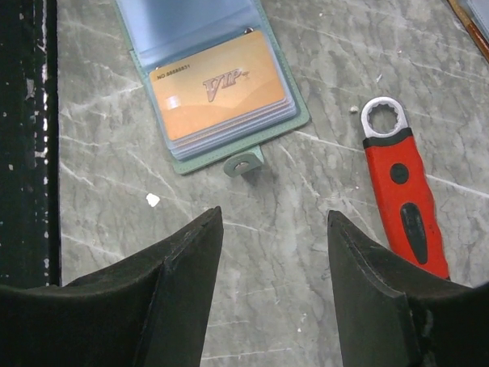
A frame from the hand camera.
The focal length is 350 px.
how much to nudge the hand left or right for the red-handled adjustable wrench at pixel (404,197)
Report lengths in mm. Looks like 84 mm to the right.
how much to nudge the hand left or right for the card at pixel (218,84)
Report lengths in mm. Looks like 41 mm to the left.
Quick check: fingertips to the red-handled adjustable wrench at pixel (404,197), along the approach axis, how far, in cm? Looks like 5.7 cm.
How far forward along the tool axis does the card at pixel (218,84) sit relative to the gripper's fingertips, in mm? 123 mm from the fingertips.
